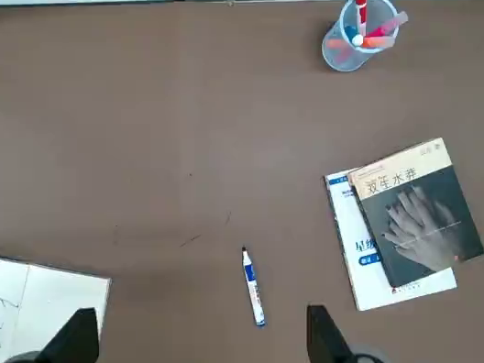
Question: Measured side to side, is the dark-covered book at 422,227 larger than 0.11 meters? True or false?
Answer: True

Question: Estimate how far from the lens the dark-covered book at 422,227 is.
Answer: 58.6 centimeters

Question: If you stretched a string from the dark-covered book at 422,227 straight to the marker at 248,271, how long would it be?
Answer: 29.7 centimeters

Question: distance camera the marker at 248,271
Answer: 60.0 centimeters

